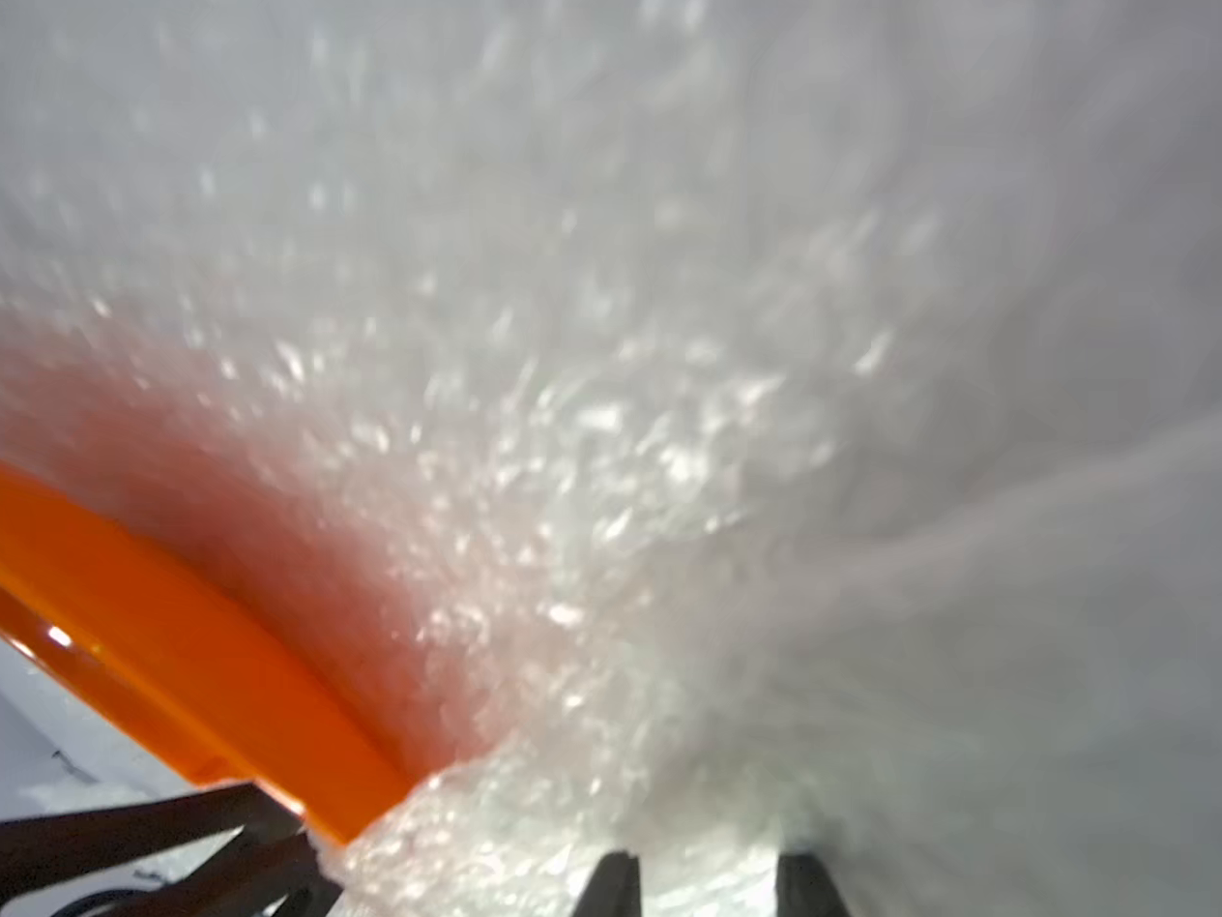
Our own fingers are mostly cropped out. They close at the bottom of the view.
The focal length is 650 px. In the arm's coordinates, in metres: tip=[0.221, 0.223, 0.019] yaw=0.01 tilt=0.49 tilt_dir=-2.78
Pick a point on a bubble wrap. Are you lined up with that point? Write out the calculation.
Bubble wrap: pixel (906, 407)
Spot straight below the gripper: (735, 832)
Offset right in the picture ≈ 0.014 m
Offset up in the picture ≈ 0.072 m
Picture right, in the arm's axes = (cos(yaw), sin(yaw)) = (cos(0.01), sin(0.01)) = (1.000, 0.010)
Picture up, in the arm's axes = (-sin(yaw), cos(yaw)) = (-0.010, 1.000)
Move = offset right × picture right + offset up × picture up = 0.014 × (1.000, 0.010) + 0.072 × (-0.010, 1.000) = (0.013, 0.072) m
Goal = tip + move = (0.221, 0.223) + (0.013, 0.072) = (0.234, 0.295) m
Length of the move = √(0.013² + 0.072²) = 0.073 m
Lined up (within 0.02 m)? 0.073 ≥ 0.02, so no
